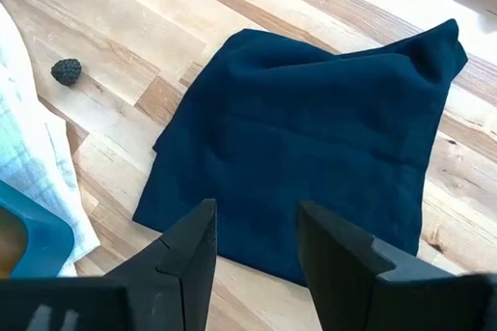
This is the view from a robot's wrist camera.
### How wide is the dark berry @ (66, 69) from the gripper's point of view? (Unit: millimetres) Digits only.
26

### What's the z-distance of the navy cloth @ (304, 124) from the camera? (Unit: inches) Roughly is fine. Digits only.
10

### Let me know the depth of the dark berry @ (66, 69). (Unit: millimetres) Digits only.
294

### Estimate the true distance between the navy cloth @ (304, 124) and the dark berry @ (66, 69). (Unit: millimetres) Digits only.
226

